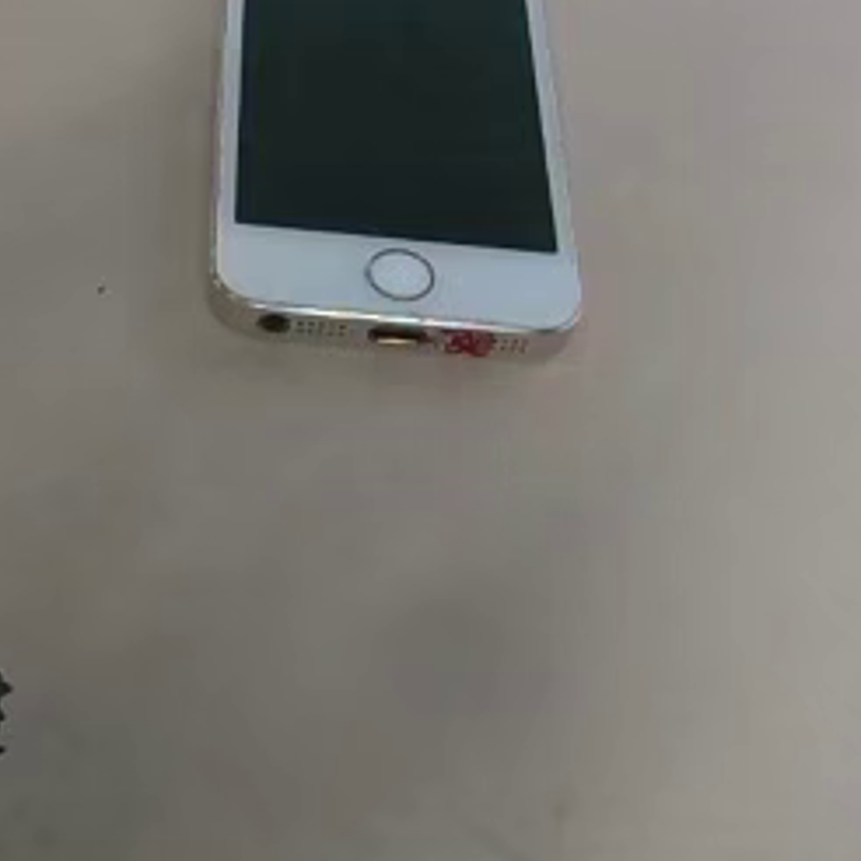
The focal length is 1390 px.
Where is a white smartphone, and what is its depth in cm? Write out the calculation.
Location: (386, 173)
Opposite edges: (222, 91), (555, 103)
Apparent span = √((555 − 222)² + (103 − 91)²) = 333 px
True span ≈ 5.5 cm
Distance = focal length × true span ÷ apparent span = 1390 × 5.5 ÷ 333 = 23.0 cm
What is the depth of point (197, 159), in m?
0.218
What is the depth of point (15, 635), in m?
0.167
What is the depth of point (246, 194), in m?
0.207
